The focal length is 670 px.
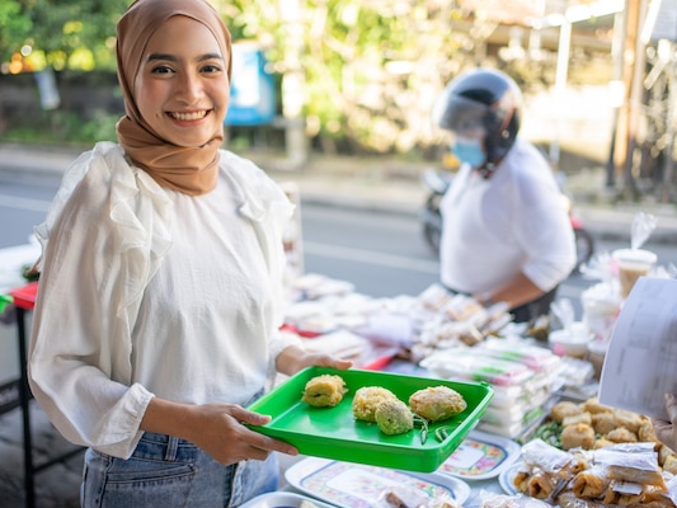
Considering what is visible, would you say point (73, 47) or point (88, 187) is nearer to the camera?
point (88, 187)

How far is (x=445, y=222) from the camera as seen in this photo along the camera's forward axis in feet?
10.6

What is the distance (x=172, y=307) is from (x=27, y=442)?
77.7 inches

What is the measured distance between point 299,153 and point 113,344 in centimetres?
1187

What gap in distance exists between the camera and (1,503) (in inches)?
124

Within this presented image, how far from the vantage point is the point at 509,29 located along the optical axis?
34.5 ft

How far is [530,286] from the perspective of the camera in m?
2.89

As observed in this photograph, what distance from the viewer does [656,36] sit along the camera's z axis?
315 centimetres

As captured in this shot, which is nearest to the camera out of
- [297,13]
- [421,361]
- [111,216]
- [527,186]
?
[111,216]

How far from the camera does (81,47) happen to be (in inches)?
571

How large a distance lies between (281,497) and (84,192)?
865mm

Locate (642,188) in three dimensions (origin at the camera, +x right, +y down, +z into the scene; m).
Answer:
(3.35, -0.72, 7.48)

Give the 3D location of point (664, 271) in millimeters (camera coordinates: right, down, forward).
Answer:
(1166, 61, 2429)

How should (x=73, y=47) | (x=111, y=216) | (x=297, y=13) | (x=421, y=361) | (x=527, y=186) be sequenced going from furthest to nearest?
(x=73, y=47), (x=297, y=13), (x=527, y=186), (x=421, y=361), (x=111, y=216)

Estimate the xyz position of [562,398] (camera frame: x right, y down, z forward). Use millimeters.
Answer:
(729, 471, 2210)

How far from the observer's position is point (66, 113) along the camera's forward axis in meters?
16.3

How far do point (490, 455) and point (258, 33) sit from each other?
1133 centimetres

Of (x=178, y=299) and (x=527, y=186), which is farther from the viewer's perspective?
(x=527, y=186)

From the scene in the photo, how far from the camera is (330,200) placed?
35.8 ft

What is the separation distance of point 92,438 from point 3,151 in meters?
16.5

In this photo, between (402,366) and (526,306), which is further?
(526,306)

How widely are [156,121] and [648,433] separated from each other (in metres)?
1.55

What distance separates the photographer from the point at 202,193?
1.56 m
